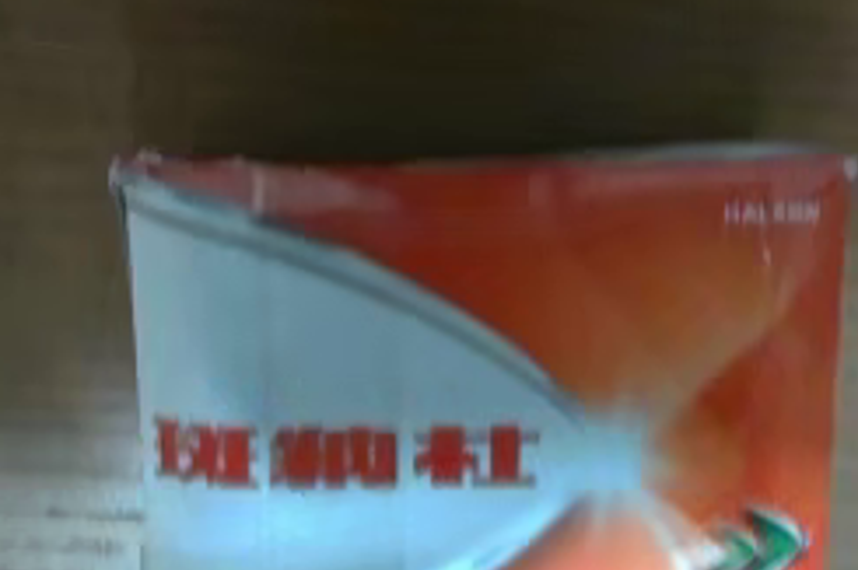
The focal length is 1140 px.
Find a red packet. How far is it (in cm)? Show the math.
Pixel: (492, 358)
Edge pixels: (148, 500), (828, 500)
Size in the image = 828 - 148 = 680 px
True size ≈ 6.4 cm
Depth = focal length * true size / size in the image = 1140 * 6.4 / 680 = 10.7 cm
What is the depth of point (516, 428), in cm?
10.5
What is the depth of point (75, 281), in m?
0.14
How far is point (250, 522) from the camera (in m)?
0.11
